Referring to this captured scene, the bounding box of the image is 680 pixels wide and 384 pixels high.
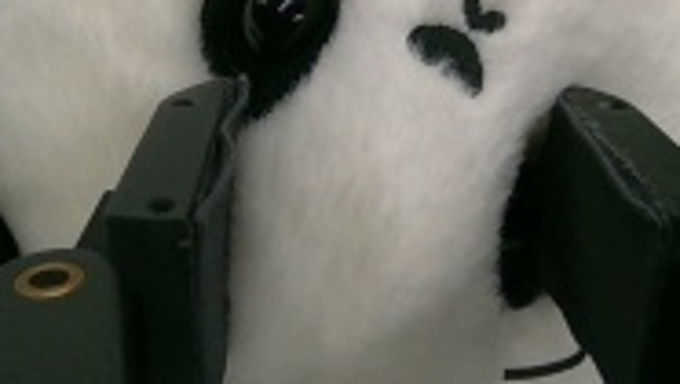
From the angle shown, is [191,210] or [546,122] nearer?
[191,210]

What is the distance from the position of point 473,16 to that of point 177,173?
4.1cm

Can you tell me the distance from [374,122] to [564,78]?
2.4cm

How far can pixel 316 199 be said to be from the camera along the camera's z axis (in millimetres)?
95

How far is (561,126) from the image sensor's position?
0.310 ft

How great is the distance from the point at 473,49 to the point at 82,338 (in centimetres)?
5.6

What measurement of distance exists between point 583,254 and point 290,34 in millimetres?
51

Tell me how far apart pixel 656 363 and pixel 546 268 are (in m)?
0.024

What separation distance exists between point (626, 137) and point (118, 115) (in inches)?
2.63

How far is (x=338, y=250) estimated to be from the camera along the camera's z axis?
0.308 ft

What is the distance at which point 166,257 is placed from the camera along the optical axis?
0.073 m

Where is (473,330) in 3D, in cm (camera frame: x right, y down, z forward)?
(1.6, 1.7, 9.9)

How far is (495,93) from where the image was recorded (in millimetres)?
96

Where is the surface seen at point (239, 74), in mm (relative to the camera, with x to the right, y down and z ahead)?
(-14, -16, 107)

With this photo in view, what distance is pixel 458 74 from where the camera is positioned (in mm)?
95

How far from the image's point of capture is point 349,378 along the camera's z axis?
9.6 centimetres

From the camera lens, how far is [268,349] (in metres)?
0.097

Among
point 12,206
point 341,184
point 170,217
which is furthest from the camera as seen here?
point 12,206

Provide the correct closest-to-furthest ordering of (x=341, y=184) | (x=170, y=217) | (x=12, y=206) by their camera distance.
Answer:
(x=170, y=217) → (x=341, y=184) → (x=12, y=206)

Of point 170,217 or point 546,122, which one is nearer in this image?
point 170,217

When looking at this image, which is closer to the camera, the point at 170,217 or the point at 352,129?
the point at 170,217

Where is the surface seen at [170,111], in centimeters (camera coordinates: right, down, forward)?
(-2.0, -1.0, 9.3)

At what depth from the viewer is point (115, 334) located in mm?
64
